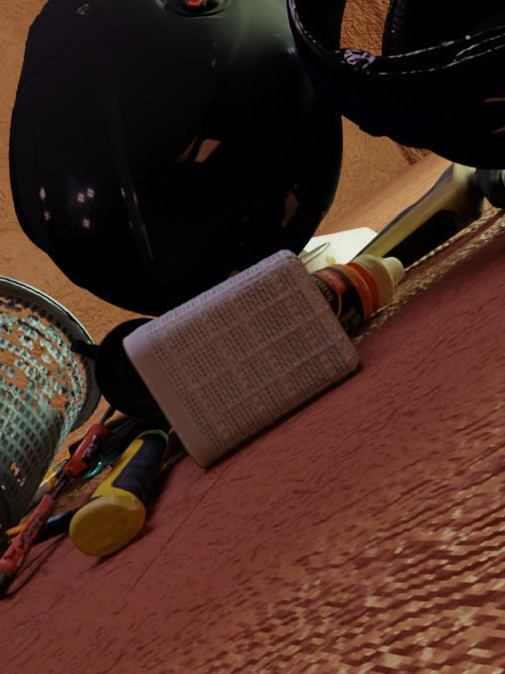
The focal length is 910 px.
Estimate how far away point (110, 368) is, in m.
0.697
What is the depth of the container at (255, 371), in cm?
55.1
